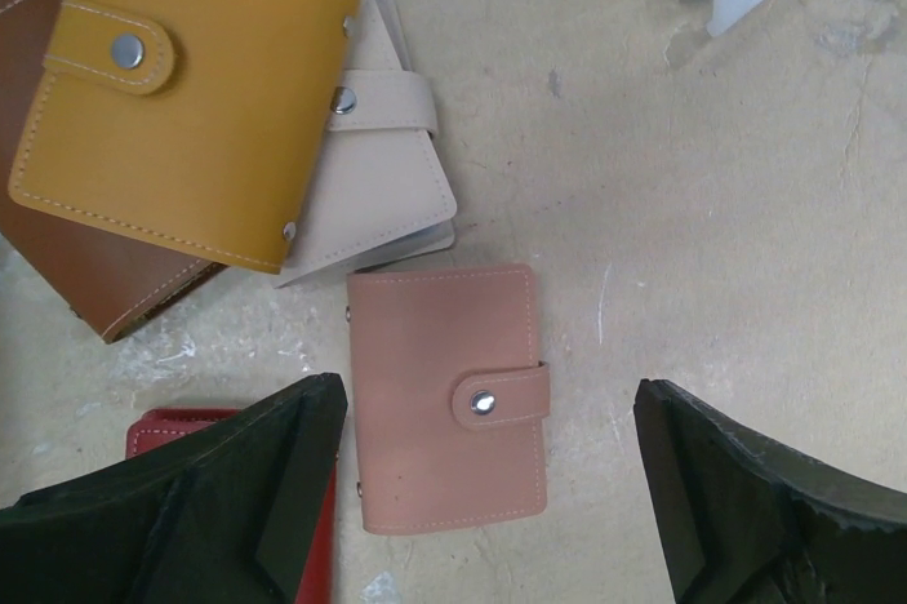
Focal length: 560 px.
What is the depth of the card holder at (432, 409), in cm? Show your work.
Physical size ≈ 10.3 cm
Opposite edges: (444, 269), (459, 527)
Size in the image = √((459 − 444)² + (527 − 269)²) = 258 px
Distance = focal length × physical size ÷ size in the image = 560 × 10.3 ÷ 258 = 22.4 cm
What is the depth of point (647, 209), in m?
0.250
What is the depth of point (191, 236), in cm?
17.0
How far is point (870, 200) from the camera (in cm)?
26.9
